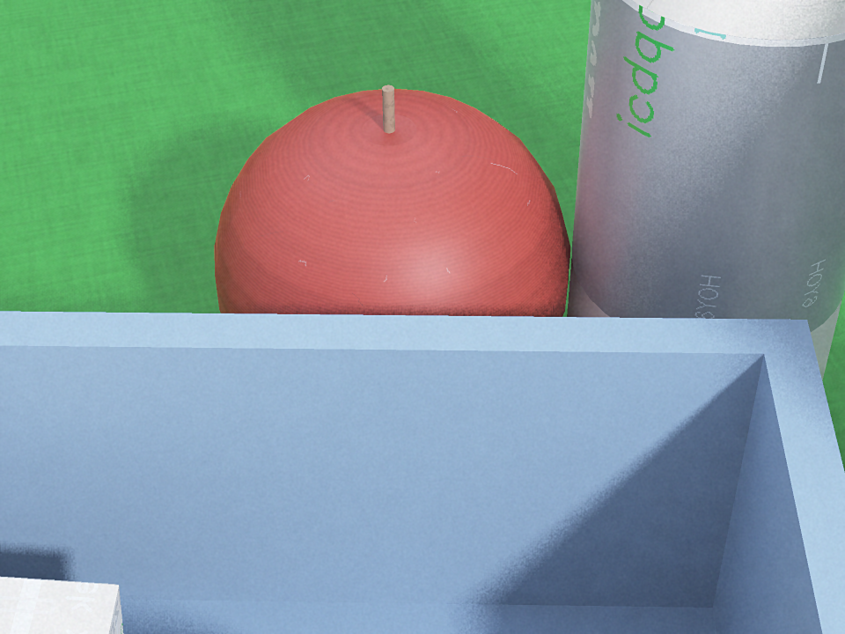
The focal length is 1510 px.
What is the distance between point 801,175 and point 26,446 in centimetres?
15.3

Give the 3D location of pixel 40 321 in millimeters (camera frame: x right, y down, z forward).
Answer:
(-68, 1, 268)

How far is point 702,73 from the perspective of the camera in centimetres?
26.9

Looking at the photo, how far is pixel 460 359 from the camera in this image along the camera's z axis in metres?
0.263

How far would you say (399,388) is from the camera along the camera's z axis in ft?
0.880

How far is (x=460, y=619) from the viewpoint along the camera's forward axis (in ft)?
1.008

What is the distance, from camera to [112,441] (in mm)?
279

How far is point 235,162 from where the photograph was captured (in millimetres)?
428

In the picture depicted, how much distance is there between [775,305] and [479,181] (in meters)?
0.065

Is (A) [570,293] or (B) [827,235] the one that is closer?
(B) [827,235]

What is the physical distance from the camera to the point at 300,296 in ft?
0.998

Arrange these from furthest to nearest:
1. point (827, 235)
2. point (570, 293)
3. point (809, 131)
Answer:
point (570, 293)
point (827, 235)
point (809, 131)

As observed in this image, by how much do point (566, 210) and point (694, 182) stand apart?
12.7 centimetres

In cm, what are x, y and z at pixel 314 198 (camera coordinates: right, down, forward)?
(-2.2, -2.4, 30.5)

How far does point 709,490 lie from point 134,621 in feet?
0.390

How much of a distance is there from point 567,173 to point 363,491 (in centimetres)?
16.4

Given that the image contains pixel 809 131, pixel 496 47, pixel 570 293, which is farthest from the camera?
pixel 496 47

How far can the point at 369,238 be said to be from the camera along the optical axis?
0.985ft

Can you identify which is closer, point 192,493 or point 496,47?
point 192,493

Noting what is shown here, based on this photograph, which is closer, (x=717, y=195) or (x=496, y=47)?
(x=717, y=195)

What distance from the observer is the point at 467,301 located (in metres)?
0.304

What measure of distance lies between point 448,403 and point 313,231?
0.053 m

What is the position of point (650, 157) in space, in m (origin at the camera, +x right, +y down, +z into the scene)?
(0.043, -0.030, 0.287)
